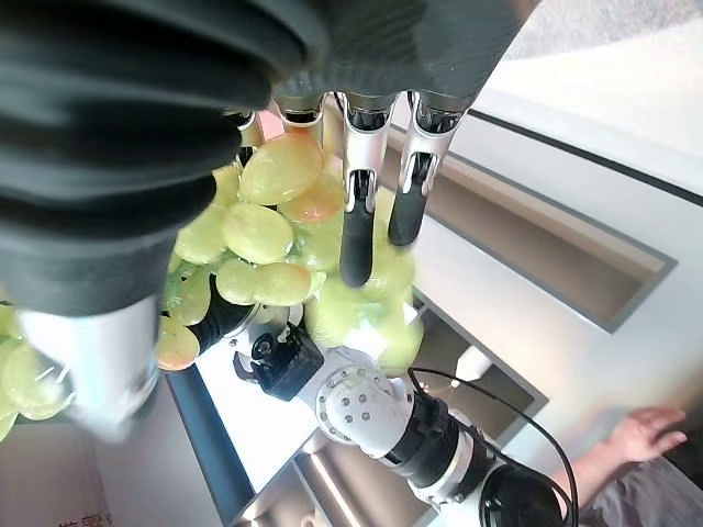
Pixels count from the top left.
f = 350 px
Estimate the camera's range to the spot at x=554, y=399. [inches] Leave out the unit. 43.2
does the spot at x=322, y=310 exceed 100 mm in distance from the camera yes
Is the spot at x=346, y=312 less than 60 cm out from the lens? yes
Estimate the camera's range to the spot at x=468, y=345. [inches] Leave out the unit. 51.2
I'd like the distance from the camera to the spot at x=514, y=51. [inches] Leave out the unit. 42.2
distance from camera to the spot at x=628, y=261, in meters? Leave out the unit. 1.076
